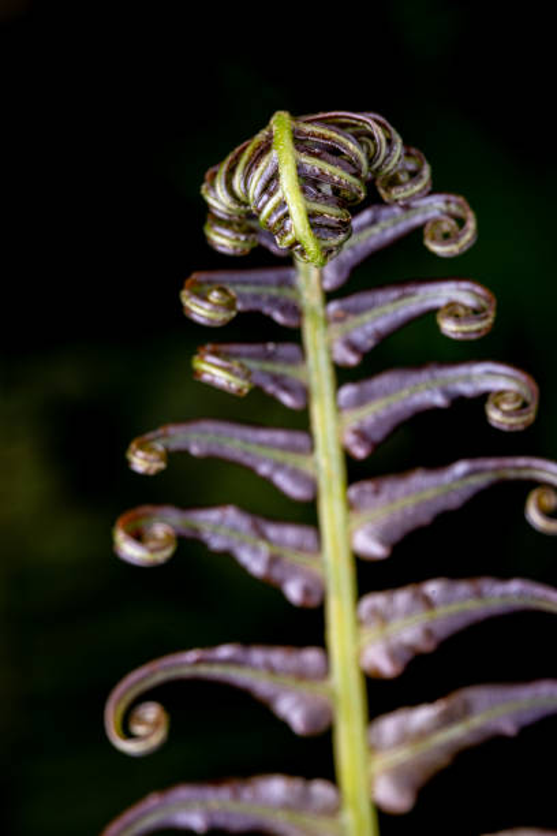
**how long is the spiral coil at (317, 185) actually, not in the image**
1.1 inches

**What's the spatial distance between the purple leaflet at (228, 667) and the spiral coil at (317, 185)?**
2.6 inches

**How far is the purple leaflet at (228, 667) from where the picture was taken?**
7.2 inches

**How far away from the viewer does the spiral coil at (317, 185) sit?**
6.6 inches

